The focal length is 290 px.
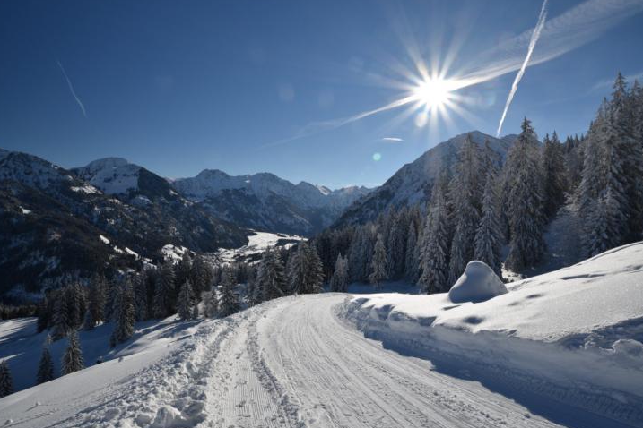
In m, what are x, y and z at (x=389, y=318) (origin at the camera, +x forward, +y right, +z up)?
(11.95, 2.85, -4.35)

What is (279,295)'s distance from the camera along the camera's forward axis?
36421 millimetres

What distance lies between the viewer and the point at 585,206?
27.0 metres

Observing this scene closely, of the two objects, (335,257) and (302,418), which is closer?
(302,418)

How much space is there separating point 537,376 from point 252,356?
755 cm

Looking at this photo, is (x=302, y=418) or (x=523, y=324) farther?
(x=523, y=324)

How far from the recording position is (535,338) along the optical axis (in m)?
6.37

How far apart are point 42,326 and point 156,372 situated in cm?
9785

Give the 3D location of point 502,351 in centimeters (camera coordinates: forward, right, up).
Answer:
(702, 446, -338)

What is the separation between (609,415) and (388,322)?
24.5 feet

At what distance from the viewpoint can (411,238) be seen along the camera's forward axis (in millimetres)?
53472

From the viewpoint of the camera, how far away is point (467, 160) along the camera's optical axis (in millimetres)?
28684

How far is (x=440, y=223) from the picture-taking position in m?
30.8

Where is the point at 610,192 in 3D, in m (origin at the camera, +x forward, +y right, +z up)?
(23.44, 23.86, 1.71)

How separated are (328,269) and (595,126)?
57.6 m

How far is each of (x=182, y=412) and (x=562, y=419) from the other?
6.69 m

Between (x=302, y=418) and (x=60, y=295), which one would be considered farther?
(x=60, y=295)

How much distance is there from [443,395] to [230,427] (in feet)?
13.9

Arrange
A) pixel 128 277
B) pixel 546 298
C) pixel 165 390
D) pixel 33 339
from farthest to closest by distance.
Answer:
pixel 33 339 > pixel 128 277 > pixel 546 298 > pixel 165 390

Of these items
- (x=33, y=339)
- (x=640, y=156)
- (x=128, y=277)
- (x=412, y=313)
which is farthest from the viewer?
(x=33, y=339)

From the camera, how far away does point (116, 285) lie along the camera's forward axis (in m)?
61.4

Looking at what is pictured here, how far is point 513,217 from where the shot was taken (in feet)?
97.1

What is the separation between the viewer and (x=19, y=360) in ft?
187
